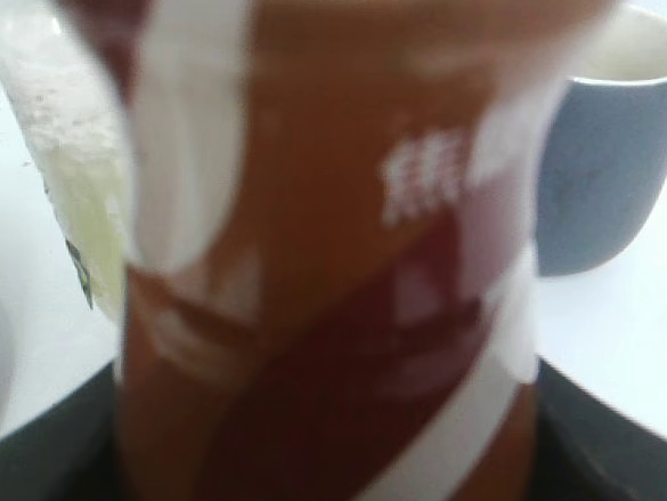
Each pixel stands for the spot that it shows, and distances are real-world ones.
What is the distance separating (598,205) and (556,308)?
0.139ft

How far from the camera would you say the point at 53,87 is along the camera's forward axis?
0.422ft

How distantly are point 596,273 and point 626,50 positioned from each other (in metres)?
0.09

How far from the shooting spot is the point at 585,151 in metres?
0.17

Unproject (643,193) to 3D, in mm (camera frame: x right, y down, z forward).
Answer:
(105, -19, 191)

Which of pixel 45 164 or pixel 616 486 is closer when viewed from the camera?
pixel 616 486

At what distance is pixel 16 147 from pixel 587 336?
269 millimetres

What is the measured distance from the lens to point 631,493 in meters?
0.06

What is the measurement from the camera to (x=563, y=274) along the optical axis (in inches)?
8.50

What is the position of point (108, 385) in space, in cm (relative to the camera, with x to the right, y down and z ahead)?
(-3.5, 2.1, 8.8)

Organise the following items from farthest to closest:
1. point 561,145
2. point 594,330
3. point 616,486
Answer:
point 594,330 > point 561,145 > point 616,486

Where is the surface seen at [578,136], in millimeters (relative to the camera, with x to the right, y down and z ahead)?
(75, -35, 171)

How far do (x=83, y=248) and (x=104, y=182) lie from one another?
0.100ft

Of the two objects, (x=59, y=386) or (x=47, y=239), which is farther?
(x=47, y=239)

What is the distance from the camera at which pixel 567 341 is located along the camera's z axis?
198 mm

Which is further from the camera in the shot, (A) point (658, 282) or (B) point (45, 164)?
(A) point (658, 282)

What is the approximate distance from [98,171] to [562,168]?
138mm

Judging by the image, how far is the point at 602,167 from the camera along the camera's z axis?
6.97 inches

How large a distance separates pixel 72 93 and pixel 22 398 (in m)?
0.10

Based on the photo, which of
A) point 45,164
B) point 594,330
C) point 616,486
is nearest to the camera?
point 616,486

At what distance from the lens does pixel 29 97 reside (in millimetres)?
132

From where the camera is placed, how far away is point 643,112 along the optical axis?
0.17 m

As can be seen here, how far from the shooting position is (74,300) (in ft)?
0.67
